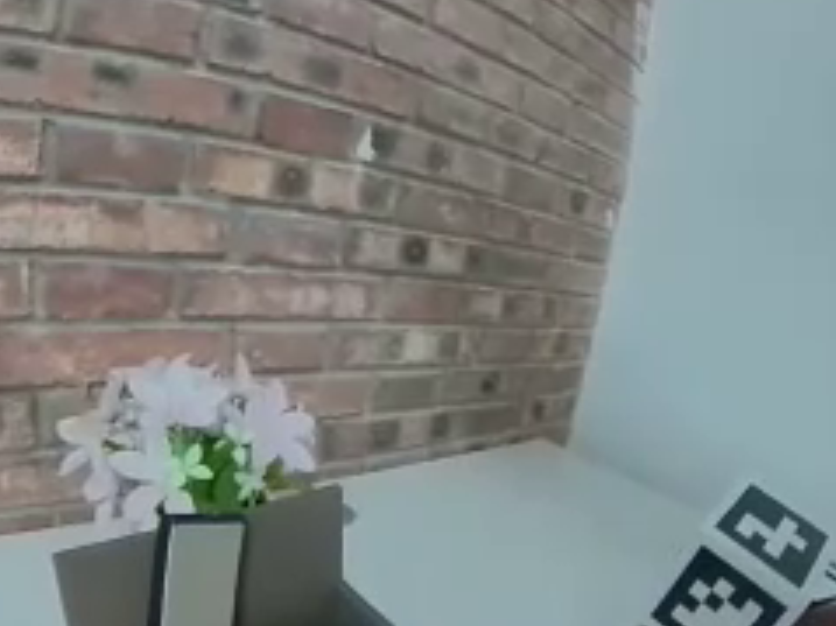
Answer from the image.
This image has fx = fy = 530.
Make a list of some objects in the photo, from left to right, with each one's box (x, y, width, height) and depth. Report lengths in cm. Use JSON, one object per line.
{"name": "white flower", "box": [56, 413, 63, 94], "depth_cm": 37.5}
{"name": "white flower", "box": [108, 423, 98, 98], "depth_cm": 32.0}
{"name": "white flower", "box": [126, 357, 105, 73], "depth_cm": 33.8}
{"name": "white flower", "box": [227, 381, 88, 98], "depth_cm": 37.2}
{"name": "white flower", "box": [231, 423, 38, 84], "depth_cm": 36.2}

